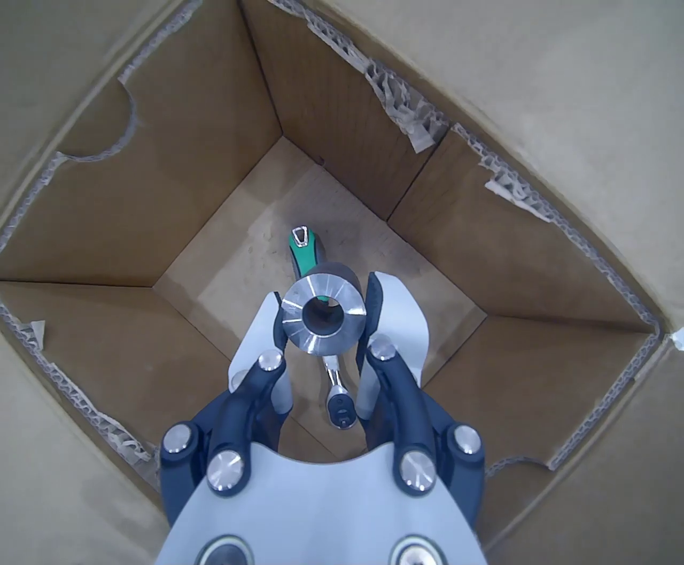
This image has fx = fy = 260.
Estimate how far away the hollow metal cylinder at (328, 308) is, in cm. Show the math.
Physical size ≈ 3.4 cm
Edge pixels: (283, 312), (364, 306)
Apparent size = sqrt((364 - 283)^2 + (312 - 306)^2) = 81 px
Distance = focal length * physical size / apparent size = 260 * 3.4 / 81 = 10.9 cm
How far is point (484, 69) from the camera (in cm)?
10.3
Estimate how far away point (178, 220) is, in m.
0.24
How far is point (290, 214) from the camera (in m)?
0.27
